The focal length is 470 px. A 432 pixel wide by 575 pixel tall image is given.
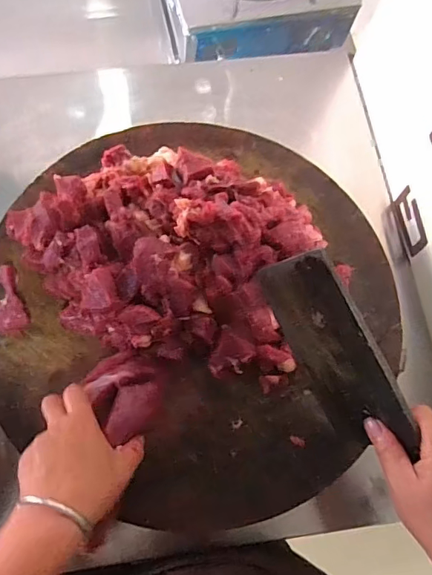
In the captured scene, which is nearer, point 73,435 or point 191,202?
point 73,435

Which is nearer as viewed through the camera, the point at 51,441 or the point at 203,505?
the point at 51,441

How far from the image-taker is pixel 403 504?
0.365 metres

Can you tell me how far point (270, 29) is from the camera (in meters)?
0.816

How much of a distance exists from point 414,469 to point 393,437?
28 millimetres

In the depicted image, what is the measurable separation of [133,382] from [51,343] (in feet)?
0.338

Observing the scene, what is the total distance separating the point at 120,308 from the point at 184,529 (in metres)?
0.216

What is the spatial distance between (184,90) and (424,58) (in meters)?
0.288

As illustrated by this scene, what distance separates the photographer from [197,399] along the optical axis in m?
0.453

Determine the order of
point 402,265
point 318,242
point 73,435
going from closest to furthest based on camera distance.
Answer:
point 73,435 < point 318,242 < point 402,265

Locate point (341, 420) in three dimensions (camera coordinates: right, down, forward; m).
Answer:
(0.121, 0.130, 0.458)

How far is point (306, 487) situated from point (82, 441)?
0.220 meters

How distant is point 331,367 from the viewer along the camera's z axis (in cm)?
41.8

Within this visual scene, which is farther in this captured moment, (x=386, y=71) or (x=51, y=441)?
(x=386, y=71)

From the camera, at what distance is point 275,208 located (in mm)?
483

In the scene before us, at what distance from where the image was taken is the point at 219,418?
45.3 cm

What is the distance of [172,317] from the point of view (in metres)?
0.434

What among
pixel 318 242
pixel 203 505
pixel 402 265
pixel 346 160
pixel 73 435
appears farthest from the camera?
pixel 346 160

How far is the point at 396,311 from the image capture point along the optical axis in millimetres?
508

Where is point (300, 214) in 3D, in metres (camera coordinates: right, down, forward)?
(0.089, -0.076, 0.517)

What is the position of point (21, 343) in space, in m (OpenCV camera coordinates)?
(-0.197, 0.058, 0.456)

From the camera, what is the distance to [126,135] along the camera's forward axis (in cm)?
55.4

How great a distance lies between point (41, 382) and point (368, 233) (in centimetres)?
38.2
